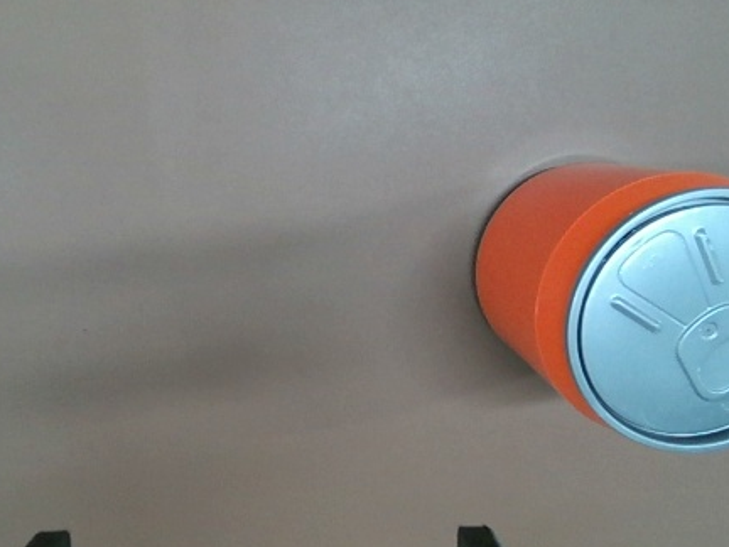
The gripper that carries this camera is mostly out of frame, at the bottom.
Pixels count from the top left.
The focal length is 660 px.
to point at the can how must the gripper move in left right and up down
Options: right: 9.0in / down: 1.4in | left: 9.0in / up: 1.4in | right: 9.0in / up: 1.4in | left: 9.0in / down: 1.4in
right: 9.0in / up: 1.4in
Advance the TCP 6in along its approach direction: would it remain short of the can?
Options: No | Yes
Yes
